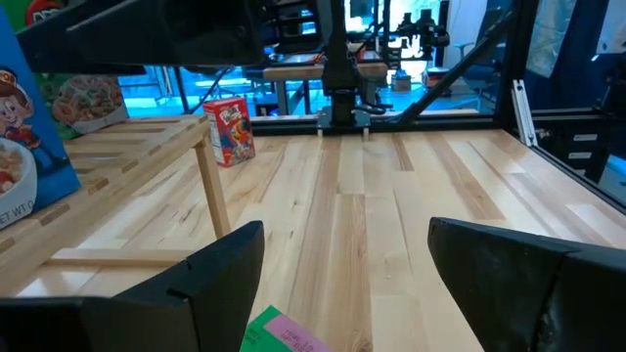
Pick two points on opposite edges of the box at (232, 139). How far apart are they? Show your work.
Physical size ~ 12.5 cm
Edge pixels: (223, 100), (238, 163)
Size in the image = sqrt((238 - 223)**2 + (163 - 100)**2) = 65 px
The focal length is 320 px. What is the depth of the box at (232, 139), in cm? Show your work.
Distance = focal length * physical size / size in the image = 320 * 12.5 / 65 = 61.5 cm
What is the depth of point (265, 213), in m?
0.457
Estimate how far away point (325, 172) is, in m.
0.570
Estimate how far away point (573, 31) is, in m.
3.187
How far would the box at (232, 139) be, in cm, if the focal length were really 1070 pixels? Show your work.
Distance = focal length * physical size / size in the image = 1070 * 12.5 / 65 = 205.8 cm
